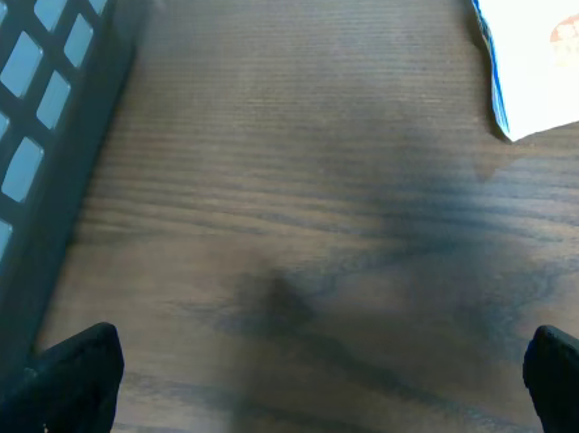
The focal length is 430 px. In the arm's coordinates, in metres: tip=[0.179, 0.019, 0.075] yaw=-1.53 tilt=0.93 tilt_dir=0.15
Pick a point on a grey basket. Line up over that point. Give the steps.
Grey basket: pixel (16, 51)
Spot straight below the gripper: (345, 377)
Offset right in the picture ≈ -0.120 m
Offset up in the picture ≈ 0.109 m
Picture right, in the arm's axes = (cos(yaw), sin(yaw)) = (cos(-1.53), sin(-1.53)) = (0.041, -0.999)
Picture up, in the arm's axes = (-sin(yaw), cos(yaw)) = (0.999, 0.041)
Move = offset right × picture right + offset up × picture up = -0.120 × (0.041, -0.999) + 0.109 × (0.999, 0.041) = (0.104, 0.124) m
New position = tip + move = (0.179, 0.019) + (0.104, 0.124) = (0.283, 0.143) m
Length of the move = √(0.104² + 0.124²) = 0.162 m
Lined up to begin with (within 0.02 m)? 0.162 ≥ 0.02, so no
